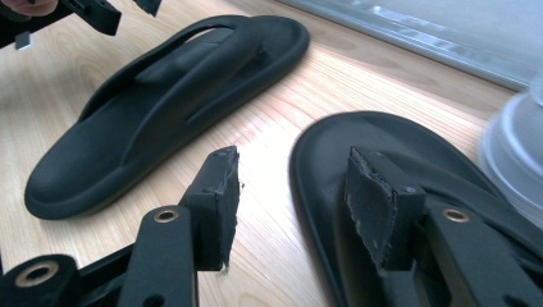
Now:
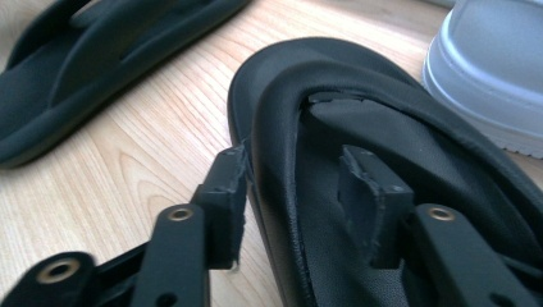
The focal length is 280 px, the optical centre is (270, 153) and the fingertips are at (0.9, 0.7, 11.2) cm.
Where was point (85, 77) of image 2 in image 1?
[154, 137]
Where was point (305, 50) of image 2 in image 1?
[363, 123]
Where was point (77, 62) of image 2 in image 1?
[150, 124]
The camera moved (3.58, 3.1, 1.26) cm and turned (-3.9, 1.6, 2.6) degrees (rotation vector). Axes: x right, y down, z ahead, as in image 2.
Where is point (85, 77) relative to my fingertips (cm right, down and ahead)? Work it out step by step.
Match in image 1: (154, 137)
Lens distortion: small
With the camera's turn undone = (154, 137) rotated by (3.9, -1.6, -2.6) degrees = (143, 123)
Parallax in x = 143 − 85 = 58 px
Pixels from centre = 143 − 270 = -127 px
Depth = (focal length × move right − pixels from centre × move ahead) / parallax = (280 × 3.58 − (-127) × 1.26) / 58 = (1002.4 − (-160.02)) / 58 = 1162.42 / 58 = 20.0 cm
Right of the camera ≈ -13.4 cm
Down from the camera ≈ -5.5 cm
Offset = (right, down, depth) − fingertips = (-13.4, -5.5, 20.0) − (0.9, 0.7, 11.2) = (-14.3, -6.2, 8.8) cm
Between the fingers? no
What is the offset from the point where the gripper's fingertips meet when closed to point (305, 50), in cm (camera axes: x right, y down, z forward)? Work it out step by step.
Match in image 1: (363, 123)
Lens distortion: small
With the camera's turn undone = (363, 123) rotated by (3.9, -1.6, -2.6) degrees = (353, 100)
Parallax in y = 100 − 50 = 50 px
Pixels from centre = 100 − 153 = -53 px
Depth = (focal length × move down − pixels from centre × move ahead) / parallax = (280 × 3.1 − (-53) × 1.26) / 50 = (868 − (-66.78)) / 50 = 934.78 / 50 = 18.7 cm
Right of the camera = (x − centre x) × depth / focal length = (305 − 270) × 18.7 / 280 = 2.3 cm
Down from the camera = (y − centre y) × depth / focal length = (50 − 153) × 18.7 / 280 = -6.9 cm
Offset = (right, down, depth) − fingertips = (2.3, -6.9, 18.7) − (0.9, 0.7, 11.2) = (1.4, -7.6, 7.5) cm
Between the fingers? no
